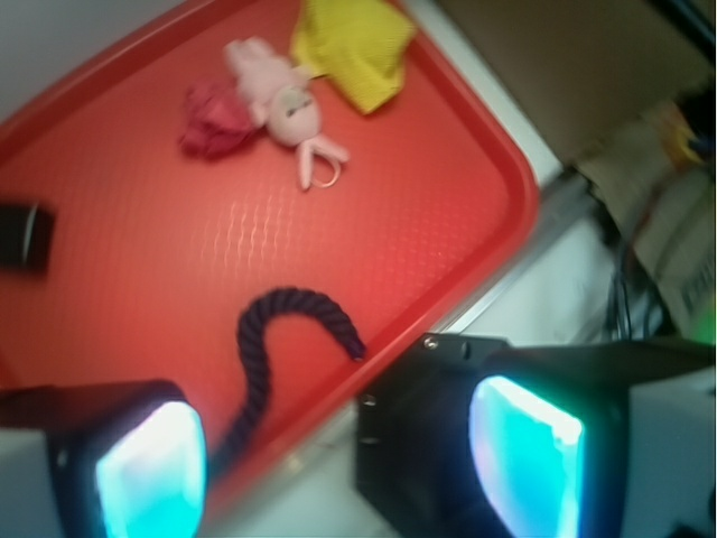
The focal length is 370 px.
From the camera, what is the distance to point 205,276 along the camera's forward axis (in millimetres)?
251

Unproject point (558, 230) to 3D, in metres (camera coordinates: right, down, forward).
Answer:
(0.176, -0.036, 0.292)

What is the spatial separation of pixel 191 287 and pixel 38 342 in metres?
0.107

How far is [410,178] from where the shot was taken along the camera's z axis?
28.0 centimetres

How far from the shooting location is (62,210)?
0.790 feet

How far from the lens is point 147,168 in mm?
252

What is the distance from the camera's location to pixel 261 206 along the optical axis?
0.856ft

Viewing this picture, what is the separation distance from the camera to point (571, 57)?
249mm

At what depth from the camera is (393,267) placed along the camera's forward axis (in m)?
0.272

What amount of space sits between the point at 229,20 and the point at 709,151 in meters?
0.462

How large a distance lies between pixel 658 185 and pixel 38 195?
0.500 metres

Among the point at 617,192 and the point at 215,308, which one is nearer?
the point at 215,308

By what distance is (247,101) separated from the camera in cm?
24.4

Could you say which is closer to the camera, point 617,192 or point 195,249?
point 195,249

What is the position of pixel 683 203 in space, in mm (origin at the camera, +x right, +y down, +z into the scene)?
(324, -67, 317)

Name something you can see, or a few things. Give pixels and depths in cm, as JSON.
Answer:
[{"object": "black box", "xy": [25, 235], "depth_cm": 21.6}]

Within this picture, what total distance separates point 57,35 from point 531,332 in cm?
40.7
